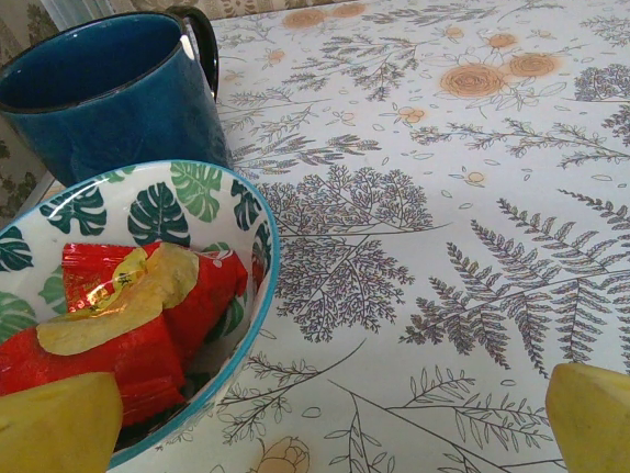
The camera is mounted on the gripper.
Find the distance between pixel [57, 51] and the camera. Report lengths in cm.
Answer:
21.3 cm.
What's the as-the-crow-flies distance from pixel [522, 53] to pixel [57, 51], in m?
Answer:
0.283 m.
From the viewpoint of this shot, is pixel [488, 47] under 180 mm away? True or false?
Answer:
False.
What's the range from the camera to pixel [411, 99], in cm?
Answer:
27.4 cm.
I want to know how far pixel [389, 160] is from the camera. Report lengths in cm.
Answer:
24.0 cm.
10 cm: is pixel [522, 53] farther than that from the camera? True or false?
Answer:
True.
